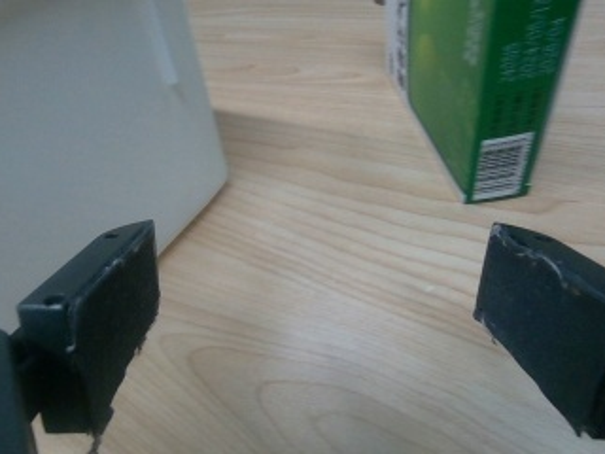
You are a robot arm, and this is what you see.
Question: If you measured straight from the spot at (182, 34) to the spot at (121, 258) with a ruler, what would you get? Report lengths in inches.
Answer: Somewhere around 4.5 inches.

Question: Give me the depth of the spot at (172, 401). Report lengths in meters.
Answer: Maybe 0.135 meters.

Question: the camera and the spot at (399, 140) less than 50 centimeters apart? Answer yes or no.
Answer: yes

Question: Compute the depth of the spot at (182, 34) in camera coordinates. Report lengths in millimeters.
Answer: 155 millimeters.

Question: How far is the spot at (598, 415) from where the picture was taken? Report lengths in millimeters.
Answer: Close to 68 millimeters.

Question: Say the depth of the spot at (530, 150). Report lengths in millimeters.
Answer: Roughly 168 millimeters.

